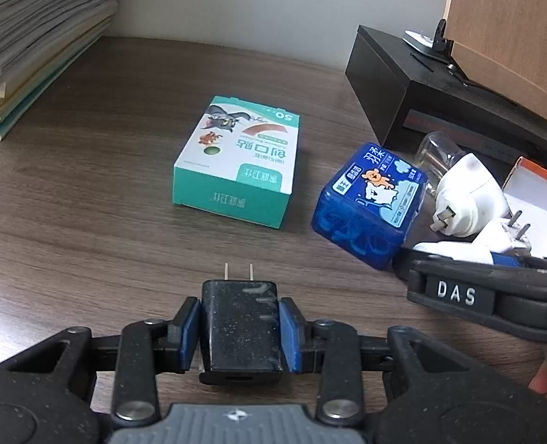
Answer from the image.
From the lens, pixel (384, 125) is about 32.2 centimeters away.
The actual distance between the wooden table at (31, 235) and the black plug adapter at (240, 328) is close to 14.0 centimeters.
The range from the camera to the black plug adapter at (240, 328) is 13.5 centimeters.
From where the picture was taken, the wooden table at (31, 235) is about 17.1 centimeters away.
Seen from the camera, pixel (46, 158) lies at a depth of 21.7 centimeters.
